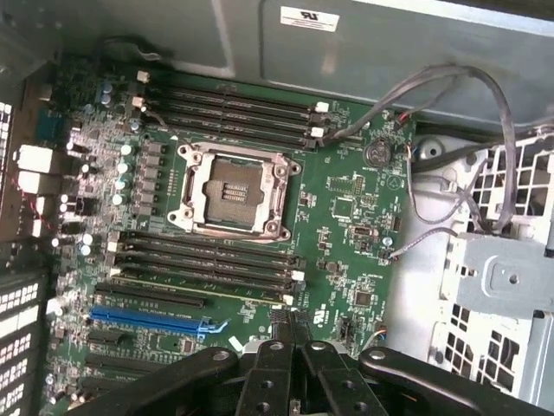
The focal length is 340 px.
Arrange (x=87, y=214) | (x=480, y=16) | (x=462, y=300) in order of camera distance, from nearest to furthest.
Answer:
(x=480, y=16), (x=462, y=300), (x=87, y=214)

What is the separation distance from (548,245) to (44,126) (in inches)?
14.80

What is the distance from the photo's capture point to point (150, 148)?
276 mm

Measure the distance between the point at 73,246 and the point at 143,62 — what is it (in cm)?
16.2

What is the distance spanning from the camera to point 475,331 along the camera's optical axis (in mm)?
264

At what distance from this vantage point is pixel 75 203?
279 mm

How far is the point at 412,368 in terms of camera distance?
91 mm

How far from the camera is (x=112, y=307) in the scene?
283 mm

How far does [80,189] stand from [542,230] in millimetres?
343

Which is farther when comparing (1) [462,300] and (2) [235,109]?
(2) [235,109]

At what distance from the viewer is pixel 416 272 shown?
308 mm

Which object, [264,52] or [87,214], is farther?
[87,214]

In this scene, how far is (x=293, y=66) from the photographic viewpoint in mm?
242

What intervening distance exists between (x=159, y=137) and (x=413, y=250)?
0.24 m

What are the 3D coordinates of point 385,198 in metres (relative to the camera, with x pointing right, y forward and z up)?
(0.093, 0.289, 0.011)

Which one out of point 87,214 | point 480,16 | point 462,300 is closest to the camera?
point 480,16

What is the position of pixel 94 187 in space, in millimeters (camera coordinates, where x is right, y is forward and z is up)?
(-150, 281, 20)

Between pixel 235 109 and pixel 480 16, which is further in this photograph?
pixel 235 109

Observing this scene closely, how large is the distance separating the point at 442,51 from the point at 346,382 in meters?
0.18

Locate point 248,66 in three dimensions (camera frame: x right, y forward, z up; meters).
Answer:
(-0.021, 0.255, 0.110)

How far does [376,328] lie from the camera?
291 millimetres

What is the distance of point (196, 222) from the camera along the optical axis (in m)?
0.28
